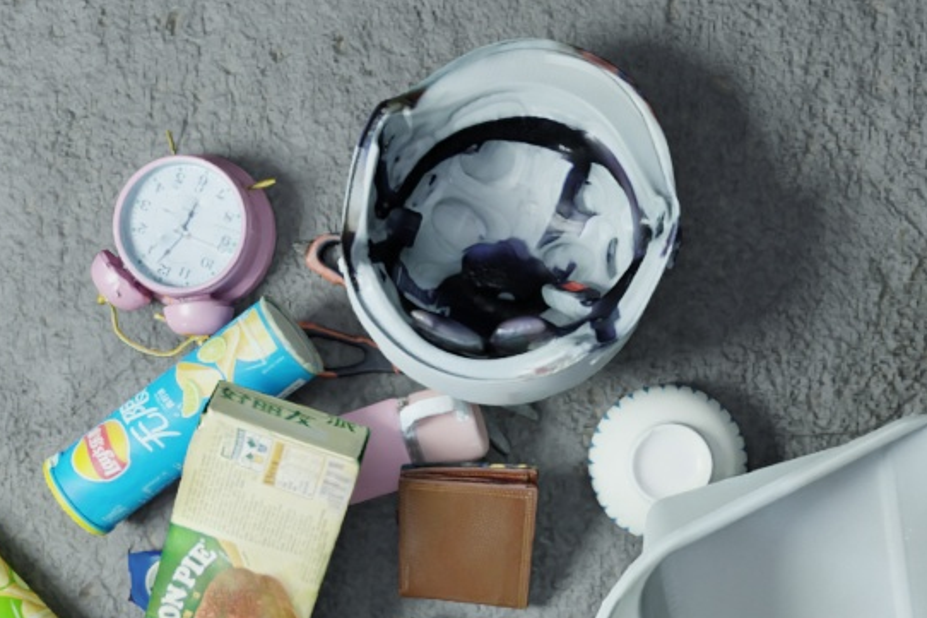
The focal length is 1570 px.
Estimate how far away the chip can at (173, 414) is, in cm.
115.6
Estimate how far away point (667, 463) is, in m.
1.100
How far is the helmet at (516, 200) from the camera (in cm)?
109.5
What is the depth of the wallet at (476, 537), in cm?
114.3
